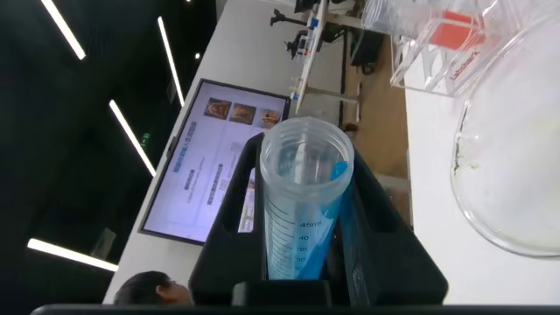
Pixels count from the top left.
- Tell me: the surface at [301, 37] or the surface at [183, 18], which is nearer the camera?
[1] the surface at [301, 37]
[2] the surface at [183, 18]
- [1] the surface at [301, 37]
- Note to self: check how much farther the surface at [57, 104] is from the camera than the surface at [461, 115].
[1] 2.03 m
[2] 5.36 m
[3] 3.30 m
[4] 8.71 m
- [3] 3.30 m
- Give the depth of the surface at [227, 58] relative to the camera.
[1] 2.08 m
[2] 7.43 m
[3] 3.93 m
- [3] 3.93 m
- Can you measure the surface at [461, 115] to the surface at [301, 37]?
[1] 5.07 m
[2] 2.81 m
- [2] 2.81 m
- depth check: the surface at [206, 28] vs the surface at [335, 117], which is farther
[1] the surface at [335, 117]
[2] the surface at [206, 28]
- [2] the surface at [206, 28]
